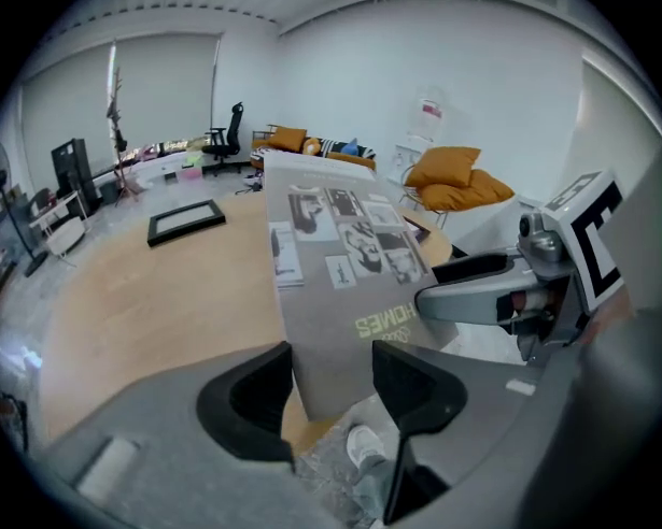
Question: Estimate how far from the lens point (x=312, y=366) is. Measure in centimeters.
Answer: Depth: 8.9 centimeters.

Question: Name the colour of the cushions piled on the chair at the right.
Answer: Orange-brown

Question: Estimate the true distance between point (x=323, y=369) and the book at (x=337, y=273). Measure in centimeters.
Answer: Close to 6.4 centimeters.

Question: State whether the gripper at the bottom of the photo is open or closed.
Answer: The gripper is open, with its two black jaws apart.

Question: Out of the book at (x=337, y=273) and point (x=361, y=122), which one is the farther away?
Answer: It's point (x=361, y=122).

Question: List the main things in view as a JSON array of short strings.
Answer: ["book", "round wooden table", "black rectangular frame", "office chair", "sofa", "cushions", "coat stand", "window blinds", "second gripper", "black-and-white marker", "shoe"]

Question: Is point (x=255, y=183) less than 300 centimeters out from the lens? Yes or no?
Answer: yes

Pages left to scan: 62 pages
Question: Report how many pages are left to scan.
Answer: 62 pages

